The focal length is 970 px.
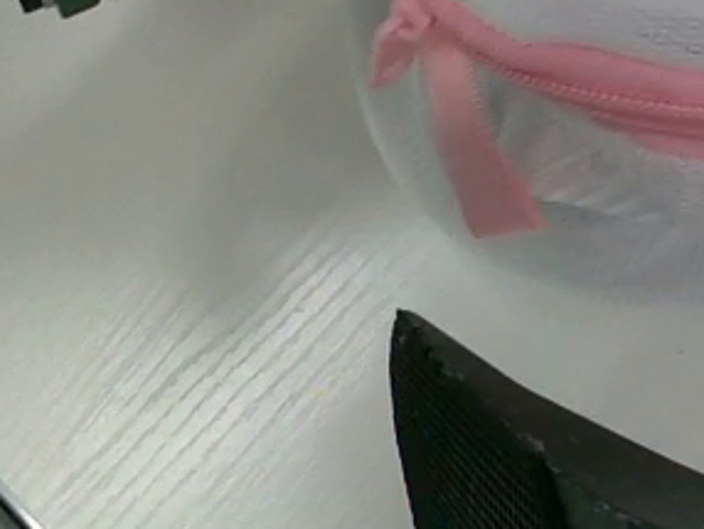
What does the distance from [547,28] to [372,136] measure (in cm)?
14.2

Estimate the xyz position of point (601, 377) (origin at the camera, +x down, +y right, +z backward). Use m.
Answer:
(0.028, 0.061, -0.256)

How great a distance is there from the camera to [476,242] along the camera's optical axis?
265 mm

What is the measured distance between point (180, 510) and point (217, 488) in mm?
12

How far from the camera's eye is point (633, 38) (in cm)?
12.1

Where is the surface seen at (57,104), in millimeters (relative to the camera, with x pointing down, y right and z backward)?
(-50, -92, -290)

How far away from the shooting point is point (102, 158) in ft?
0.938

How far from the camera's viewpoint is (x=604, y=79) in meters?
0.128

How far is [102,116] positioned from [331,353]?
0.331 feet

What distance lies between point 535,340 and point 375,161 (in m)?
0.064

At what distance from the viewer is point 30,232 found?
0.286m

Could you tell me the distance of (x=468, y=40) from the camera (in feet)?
0.444

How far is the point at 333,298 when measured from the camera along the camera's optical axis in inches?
10.60

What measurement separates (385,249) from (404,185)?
1.9 cm

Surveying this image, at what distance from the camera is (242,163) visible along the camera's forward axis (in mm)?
279

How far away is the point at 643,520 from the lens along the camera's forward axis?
7.9cm

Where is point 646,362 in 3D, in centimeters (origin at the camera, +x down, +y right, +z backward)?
(2.4, 7.2, -25.5)

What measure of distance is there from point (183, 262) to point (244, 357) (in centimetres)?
3.3
